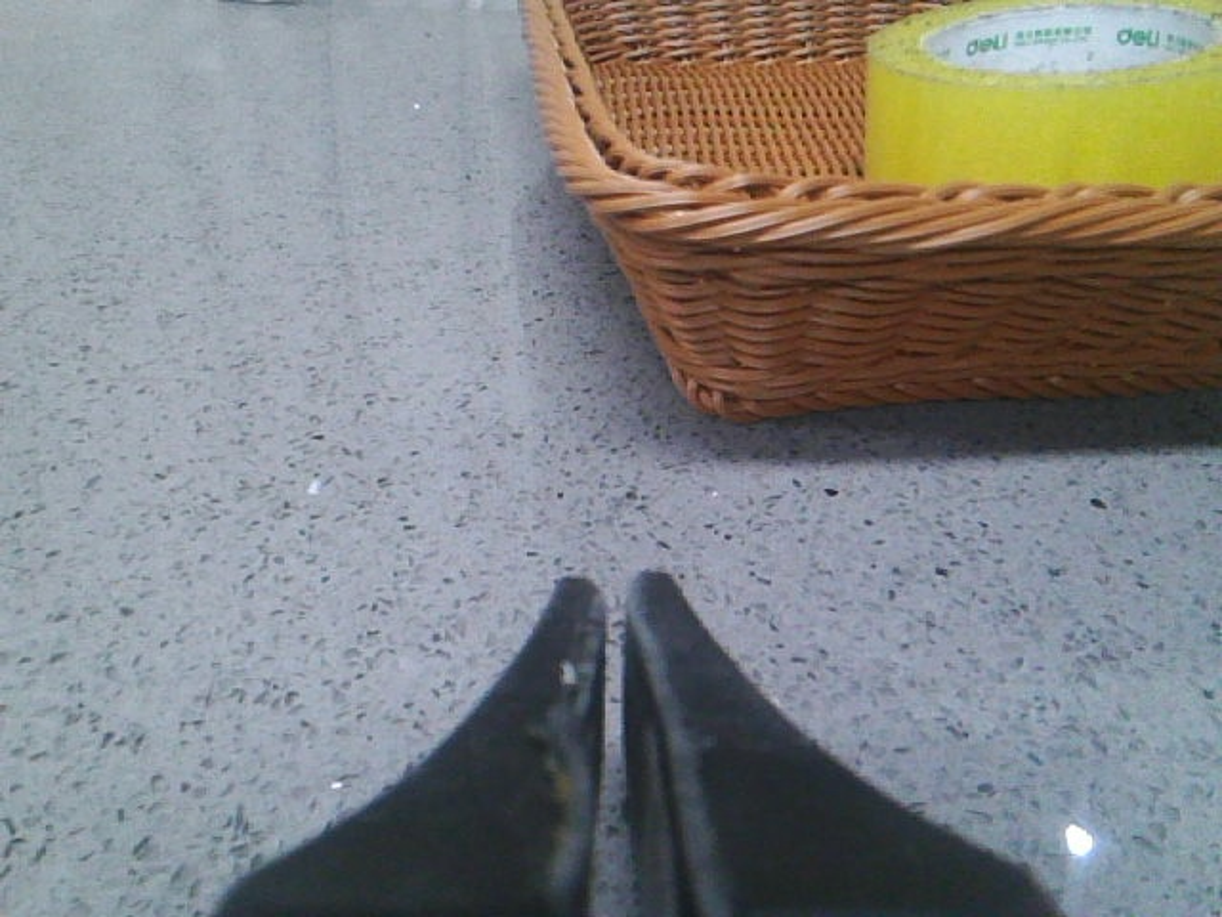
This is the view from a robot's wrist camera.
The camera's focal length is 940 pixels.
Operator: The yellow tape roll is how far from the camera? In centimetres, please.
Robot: About 23.9 centimetres.
